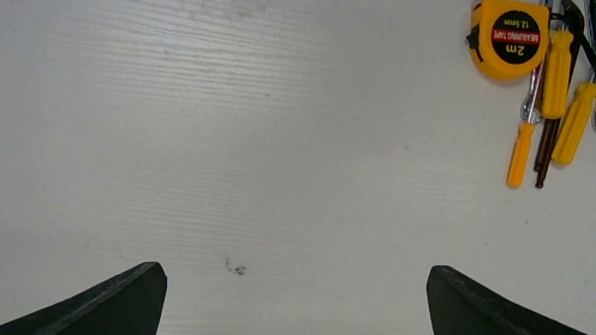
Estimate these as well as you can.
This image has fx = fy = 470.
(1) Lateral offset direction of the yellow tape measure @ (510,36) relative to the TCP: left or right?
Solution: right
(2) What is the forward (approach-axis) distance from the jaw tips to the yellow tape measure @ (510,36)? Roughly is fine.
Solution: approximately 24 centimeters
